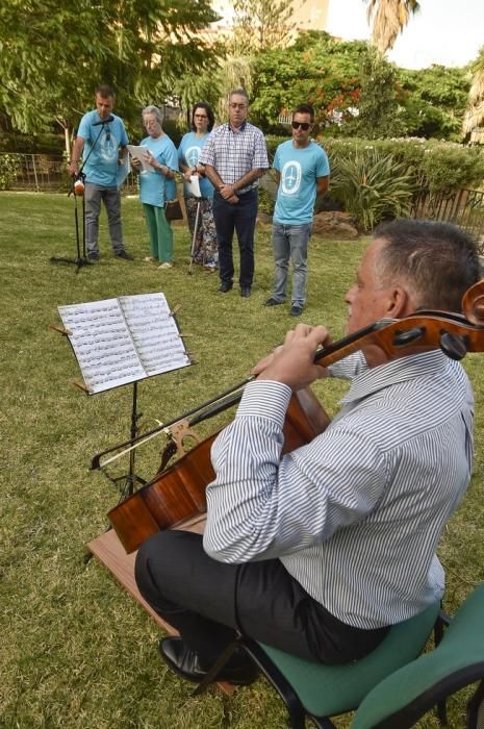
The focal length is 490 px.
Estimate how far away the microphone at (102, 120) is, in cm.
592.2
